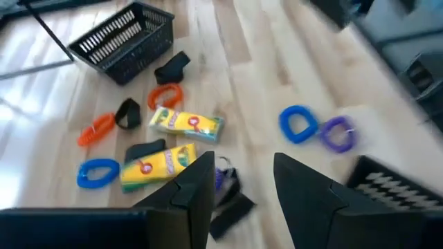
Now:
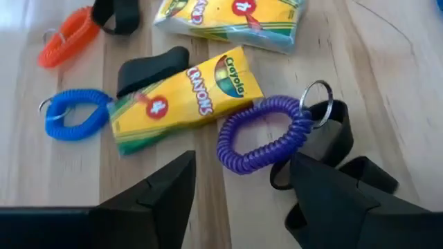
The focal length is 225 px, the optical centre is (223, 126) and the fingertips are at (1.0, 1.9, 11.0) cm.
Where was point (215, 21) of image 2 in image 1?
[179, 127]
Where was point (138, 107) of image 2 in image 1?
[136, 167]
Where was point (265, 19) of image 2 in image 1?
[203, 128]
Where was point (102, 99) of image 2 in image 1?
[114, 165]
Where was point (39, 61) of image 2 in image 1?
[77, 142]
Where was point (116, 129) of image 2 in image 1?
[123, 180]
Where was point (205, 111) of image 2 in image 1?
[170, 172]
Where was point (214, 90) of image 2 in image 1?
[176, 162]
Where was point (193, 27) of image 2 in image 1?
[169, 129]
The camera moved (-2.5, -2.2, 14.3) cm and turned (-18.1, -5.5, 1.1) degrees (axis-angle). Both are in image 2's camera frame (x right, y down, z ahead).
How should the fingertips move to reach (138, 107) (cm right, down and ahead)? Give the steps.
Match in image 1: (136, 167)
Lens distortion: small
Corrected for the turn = (136, 167) rotated by (18.1, 5.5, -1.1) degrees = (161, 96)
Parallax in x = 161 - 138 = 23 px
Pixels from centre = 161 - 223 = -62 px
Depth = (focal length * move right - pixels from centre * move ahead) / parallax = (225 * (-2.5) - (-62) * 14.3) / 23 = (-562.5 - (-886.6)) / 23 = 324.1 / 23 = 14.1 cm
Right of the camera = (x - centre x) * depth / focal length = (138 - 223) * 14.1 / 225 = -5.3 cm
Down from the camera = (y - centre y) * depth / focal length = (107 - 126) * 14.1 / 225 = -1.2 cm
Offset = (right, down, depth) - fingertips = (-5.3, -1.2, 14.1) - (1.0, 1.9, 11.0) = (-6.3, -3.1, 3.1) cm
Is that point where the fingertips would close? no
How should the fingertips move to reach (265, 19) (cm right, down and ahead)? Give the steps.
Match in image 1: (203, 128)
Lens distortion: small
Corrected for the turn = (203, 128) rotated by (18.1, 5.5, -1.1) degrees = (224, 55)
Parallax in x = 224 - 265 = -41 px
Pixels from centre = 224 - 223 = 1 px
Depth = (focal length * move right - pixels from centre * move ahead) / parallax = (225 * (-2.5) - 1 * 14.3) / (-41) = (-562.5 - 14.3) / (-41) = -576.8 / (-41) = 14.1 cm
Right of the camera = (x - centre x) * depth / focal length = (265 - 223) * 14.1 / 225 = 2.6 cm
Down from the camera = (y - centre y) * depth / focal length = (19 - 126) * 14.1 / 225 = -6.7 cm
Offset = (right, down, depth) - fingertips = (2.6, -6.7, 14.1) - (1.0, 1.9, 11.0) = (1.6, -8.6, 3.1) cm
Is that point where the fingertips would close? no
